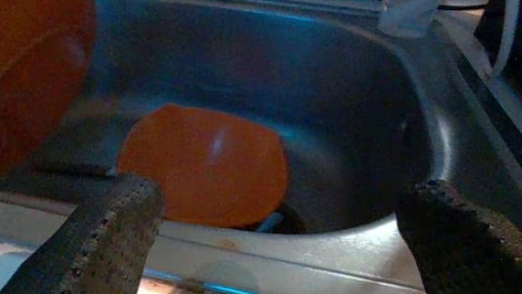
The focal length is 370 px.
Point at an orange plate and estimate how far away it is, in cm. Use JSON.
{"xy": [217, 163], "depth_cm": 45.3}
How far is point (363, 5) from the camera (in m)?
0.481
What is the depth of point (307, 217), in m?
0.442
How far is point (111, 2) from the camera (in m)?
0.475
